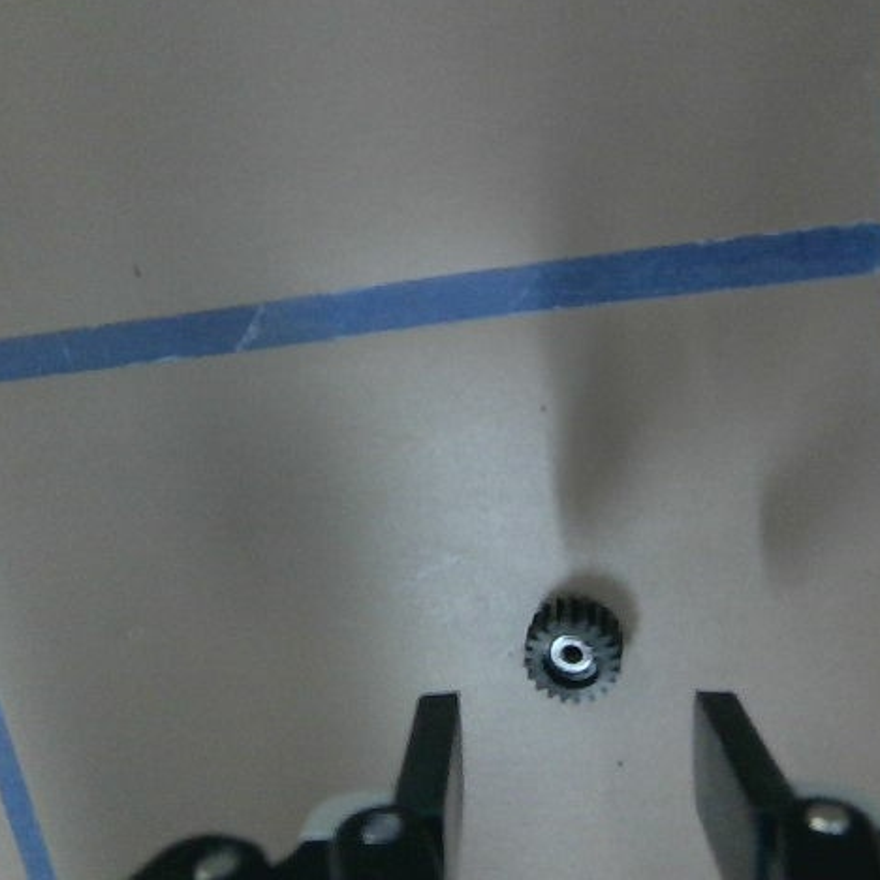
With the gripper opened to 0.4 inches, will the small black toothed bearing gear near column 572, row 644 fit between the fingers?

nope

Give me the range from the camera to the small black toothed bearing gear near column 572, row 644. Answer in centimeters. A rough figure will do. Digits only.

20

